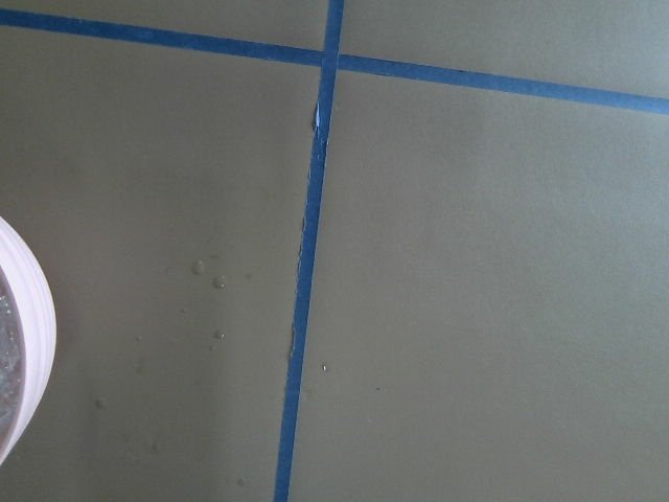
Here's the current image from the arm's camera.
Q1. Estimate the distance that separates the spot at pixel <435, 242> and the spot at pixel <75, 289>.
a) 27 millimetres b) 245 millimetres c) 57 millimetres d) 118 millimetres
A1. b

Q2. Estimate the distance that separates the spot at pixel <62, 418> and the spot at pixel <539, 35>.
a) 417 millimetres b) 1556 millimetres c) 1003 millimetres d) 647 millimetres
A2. a

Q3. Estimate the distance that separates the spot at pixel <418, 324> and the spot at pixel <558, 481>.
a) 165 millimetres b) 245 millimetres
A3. a

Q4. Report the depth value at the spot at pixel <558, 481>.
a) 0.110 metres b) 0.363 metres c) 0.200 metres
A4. b

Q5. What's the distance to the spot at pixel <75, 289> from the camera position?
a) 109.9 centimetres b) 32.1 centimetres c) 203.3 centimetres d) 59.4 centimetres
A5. b

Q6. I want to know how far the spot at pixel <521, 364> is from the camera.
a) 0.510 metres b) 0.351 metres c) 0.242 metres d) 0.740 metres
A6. b

